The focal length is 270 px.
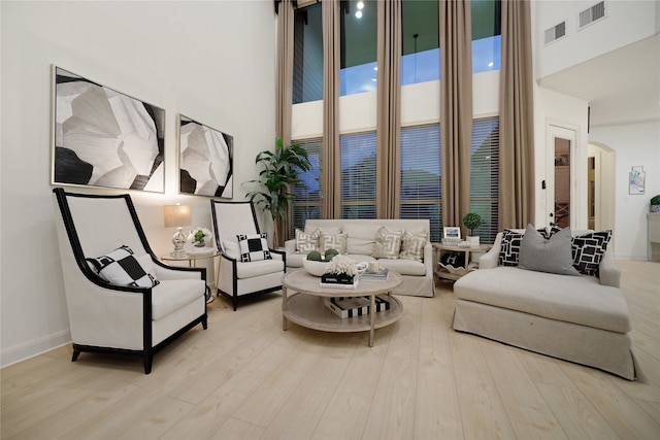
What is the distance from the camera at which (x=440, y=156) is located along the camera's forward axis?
397 cm

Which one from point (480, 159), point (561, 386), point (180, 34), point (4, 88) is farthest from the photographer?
point (480, 159)

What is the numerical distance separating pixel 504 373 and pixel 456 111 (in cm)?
336

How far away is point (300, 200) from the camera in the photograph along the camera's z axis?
493cm

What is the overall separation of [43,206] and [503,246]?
155 inches

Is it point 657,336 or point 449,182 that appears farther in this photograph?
point 449,182

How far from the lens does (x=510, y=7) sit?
3631 mm

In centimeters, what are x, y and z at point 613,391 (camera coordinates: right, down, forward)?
(157, 95, 151)

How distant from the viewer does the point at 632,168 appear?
5.41 m

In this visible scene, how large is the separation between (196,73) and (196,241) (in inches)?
83.7

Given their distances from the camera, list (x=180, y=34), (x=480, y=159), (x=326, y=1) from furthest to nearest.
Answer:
(x=326, y=1) → (x=480, y=159) → (x=180, y=34)

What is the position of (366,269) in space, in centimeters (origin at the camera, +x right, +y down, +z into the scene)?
(33, 44, 245)

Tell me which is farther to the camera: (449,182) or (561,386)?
(449,182)

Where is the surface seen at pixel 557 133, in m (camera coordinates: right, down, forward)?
(3.30, -1.26, 3.96)

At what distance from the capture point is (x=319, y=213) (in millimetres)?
4805

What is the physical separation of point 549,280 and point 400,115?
3.04m

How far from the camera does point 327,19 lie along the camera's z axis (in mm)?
4641

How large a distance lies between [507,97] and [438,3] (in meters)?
1.85

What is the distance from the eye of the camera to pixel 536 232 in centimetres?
251

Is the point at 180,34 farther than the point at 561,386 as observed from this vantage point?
Yes

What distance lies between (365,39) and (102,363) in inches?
208

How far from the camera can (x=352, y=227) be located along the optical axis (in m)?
4.00

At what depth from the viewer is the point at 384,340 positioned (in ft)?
6.99
